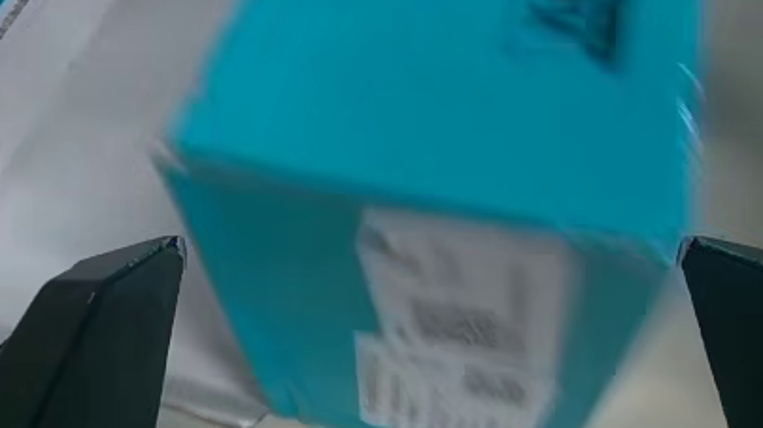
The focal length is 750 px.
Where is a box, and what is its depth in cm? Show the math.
Position in the image: (380, 110)
Endpoints: (187, 103), (691, 122)
Span in the image = √((691 - 187)² + (122 - 103)²) = 504 px
True span ≈ 8.0 cm
Depth = focal length · true span / span in the image = 750 · 8.0 / 504 = 11.9 cm
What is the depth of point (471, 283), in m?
0.123
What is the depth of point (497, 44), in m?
0.126
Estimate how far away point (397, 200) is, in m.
0.111
